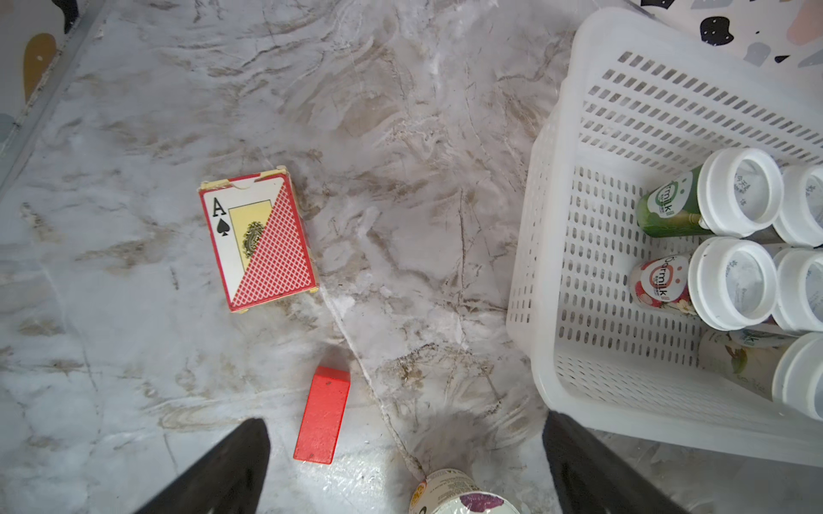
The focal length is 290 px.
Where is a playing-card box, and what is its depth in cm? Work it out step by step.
Location: (250, 206)
Edges: (242, 176), (274, 299)
Span in pixels = sqrt((274 - 242)^2 + (299 - 176)^2) = 127 px
True span ≈ 9.2 cm
Depth = focal length * true span / span in pixels = 290 * 9.2 / 127 = 21.0 cm
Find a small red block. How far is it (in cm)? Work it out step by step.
Location: (332, 381)
Edges: (304, 411), (342, 420)
Span in pixels = sqrt((342 - 304)^2 + (420 - 411)^2) = 39 px
True span ≈ 2.8 cm
Depth = focal length * true span / span in pixels = 290 * 2.8 / 39 = 20.8 cm
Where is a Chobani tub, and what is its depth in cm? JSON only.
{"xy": [447, 493], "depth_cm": 21.1}
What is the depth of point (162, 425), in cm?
21.3
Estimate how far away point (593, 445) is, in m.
0.075
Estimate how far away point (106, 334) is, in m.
0.212
